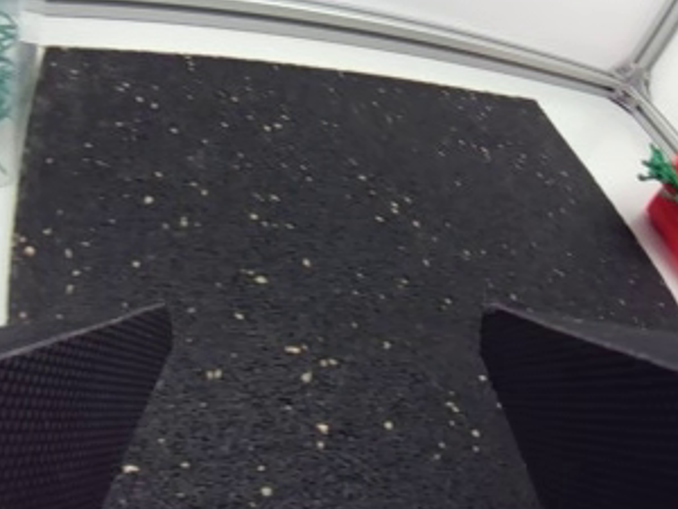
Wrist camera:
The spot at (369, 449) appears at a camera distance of 27 centimeters.
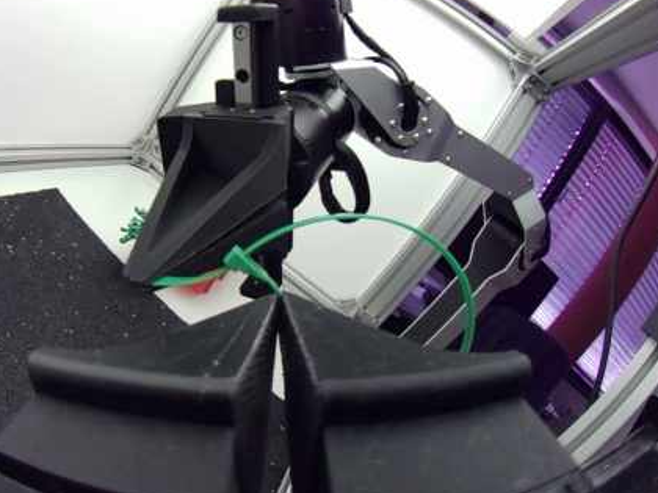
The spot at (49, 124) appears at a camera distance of 52 centimeters.
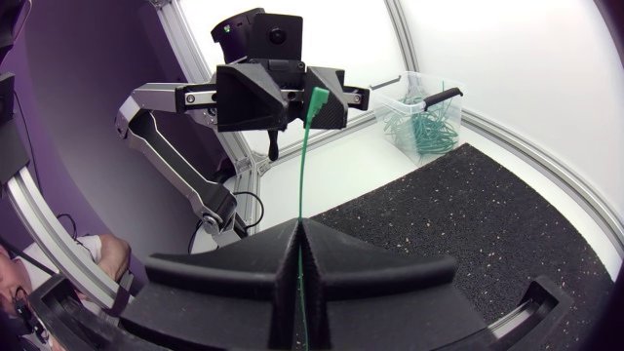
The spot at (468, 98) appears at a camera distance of 53 centimeters.
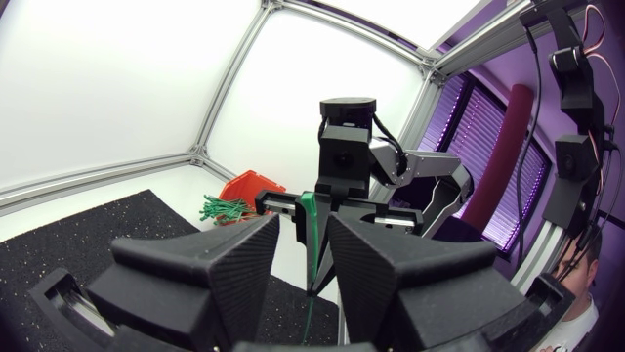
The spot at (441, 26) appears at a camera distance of 47 centimeters.
